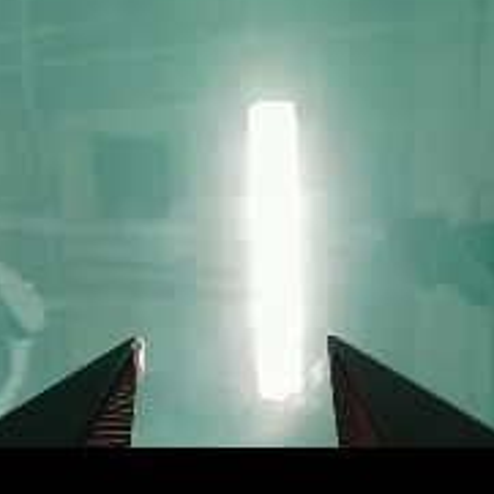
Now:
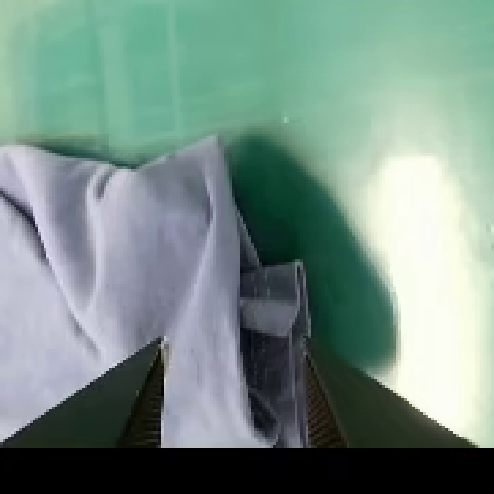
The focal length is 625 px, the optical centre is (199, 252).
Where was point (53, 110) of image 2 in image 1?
out of view
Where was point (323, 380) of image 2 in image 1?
on the gripper
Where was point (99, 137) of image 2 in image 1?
out of view
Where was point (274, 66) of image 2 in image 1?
out of view
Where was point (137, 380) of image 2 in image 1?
on the gripper
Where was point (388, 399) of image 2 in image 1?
on the gripper
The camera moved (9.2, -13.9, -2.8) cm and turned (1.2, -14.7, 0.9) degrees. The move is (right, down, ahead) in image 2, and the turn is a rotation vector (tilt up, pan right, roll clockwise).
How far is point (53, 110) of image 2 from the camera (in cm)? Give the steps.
Same point in image 1: out of view, so can't triangulate
Depth by eye: about 36.8 cm
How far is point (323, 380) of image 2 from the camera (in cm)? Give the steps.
Same point in image 1: it moves with the camera, so can't triangulate
Depth by eye: about 13.9 cm
